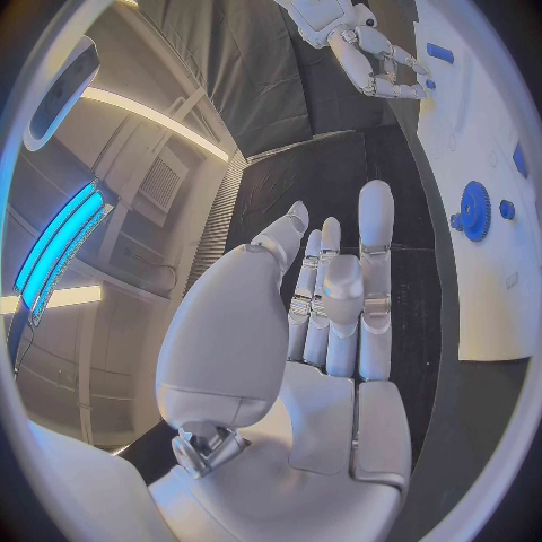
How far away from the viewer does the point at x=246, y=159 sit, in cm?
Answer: 141.4 cm
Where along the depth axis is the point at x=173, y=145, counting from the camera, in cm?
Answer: 143.4 cm
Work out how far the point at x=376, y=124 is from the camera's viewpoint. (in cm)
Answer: 83.3 cm
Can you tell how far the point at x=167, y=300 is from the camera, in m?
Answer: 1.508 m
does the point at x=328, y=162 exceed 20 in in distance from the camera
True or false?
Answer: True
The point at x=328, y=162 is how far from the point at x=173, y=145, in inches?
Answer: 72.7 in
